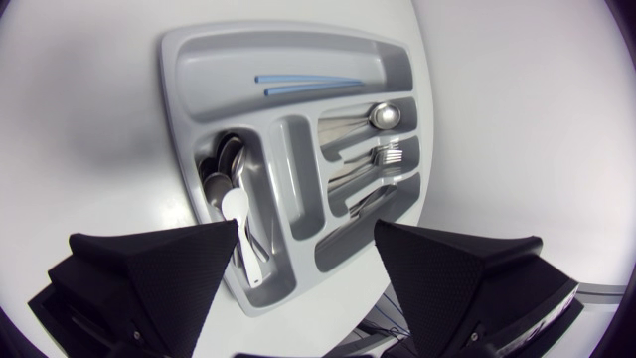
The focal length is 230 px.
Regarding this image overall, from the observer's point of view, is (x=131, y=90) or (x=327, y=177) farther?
(x=327, y=177)

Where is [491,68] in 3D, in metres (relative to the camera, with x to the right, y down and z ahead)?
(0.480, -0.261, 0.405)

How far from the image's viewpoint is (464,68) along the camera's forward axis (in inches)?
18.35

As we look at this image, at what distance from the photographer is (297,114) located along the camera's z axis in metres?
0.201

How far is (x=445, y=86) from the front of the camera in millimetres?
531

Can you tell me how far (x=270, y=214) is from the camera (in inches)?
8.32

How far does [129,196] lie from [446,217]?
2.714 ft

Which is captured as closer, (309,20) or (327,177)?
(327,177)

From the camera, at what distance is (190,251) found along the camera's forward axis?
0.061 metres

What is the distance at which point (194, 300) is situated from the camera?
0.199 ft

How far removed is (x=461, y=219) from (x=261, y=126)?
0.733m

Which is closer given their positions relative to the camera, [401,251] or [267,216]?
[401,251]

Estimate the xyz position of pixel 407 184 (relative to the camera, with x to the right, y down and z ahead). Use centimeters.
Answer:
(18.6, 3.2, 39.6)

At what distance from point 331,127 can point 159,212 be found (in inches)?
8.61

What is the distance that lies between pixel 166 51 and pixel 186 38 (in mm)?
19

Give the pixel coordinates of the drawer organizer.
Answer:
(179, 60)

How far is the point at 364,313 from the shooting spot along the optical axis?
0.428 m

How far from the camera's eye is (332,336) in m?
0.360
